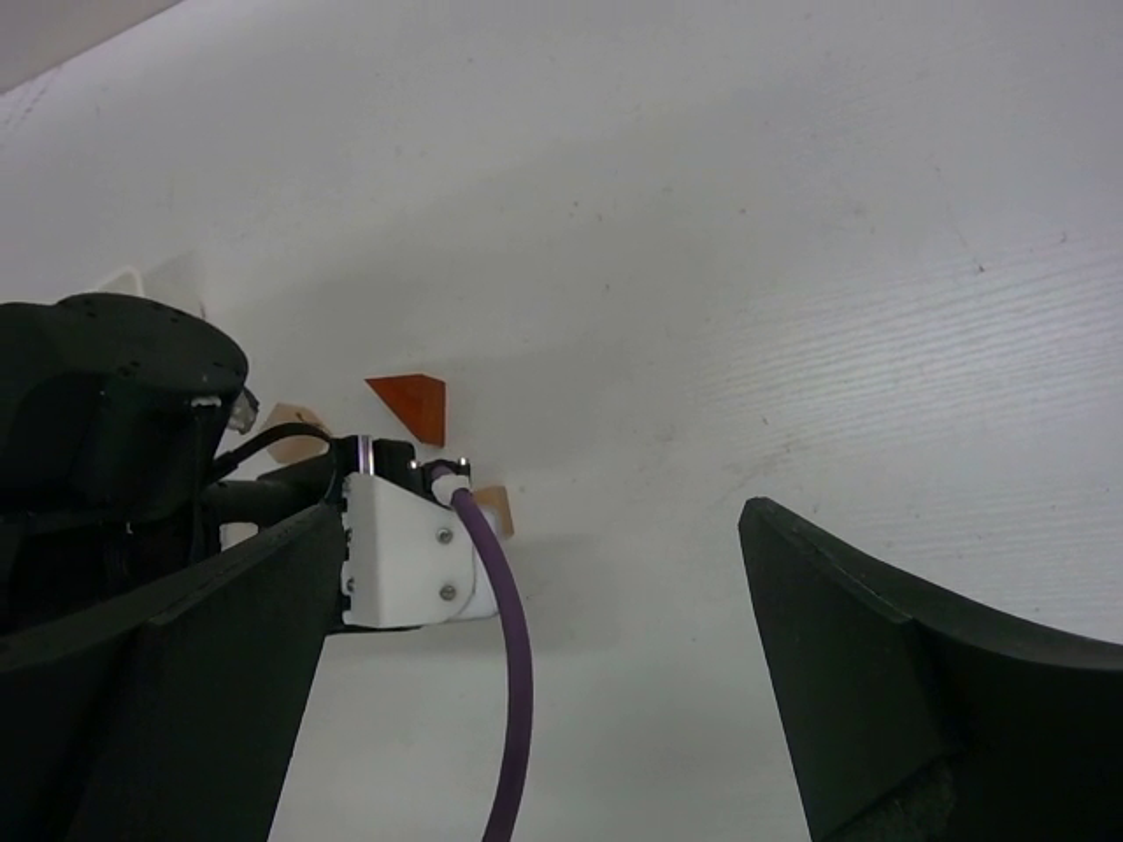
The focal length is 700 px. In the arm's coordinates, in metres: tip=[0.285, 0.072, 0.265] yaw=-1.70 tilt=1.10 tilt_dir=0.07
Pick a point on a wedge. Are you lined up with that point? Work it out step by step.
Wedge: pixel (409, 407)
Going straight down, the gripper lands at: (723, 539)
Offset right in the image ≈ -0.176 m
Offset up in the image ≈ 0.081 m
Image right, in the arm's axes = (cos(yaw), sin(yaw)) = (cos(-1.70), sin(-1.70)) = (-0.129, -0.992)
Image up, in the arm's axes = (-sin(yaw), cos(yaw)) = (0.992, -0.129)
Move = offset right × image right + offset up × image up = -0.176 × (-0.129, -0.992) + 0.081 × (0.992, -0.129) = (0.103, 0.164) m
New position = tip + move = (0.285, 0.072) + (0.103, 0.164) = (0.388, 0.236) m
Length of the move = √(0.103² + 0.164²) = 0.194 m
Lined up (within 0.02 m)? 0.194 ≥ 0.02, so no
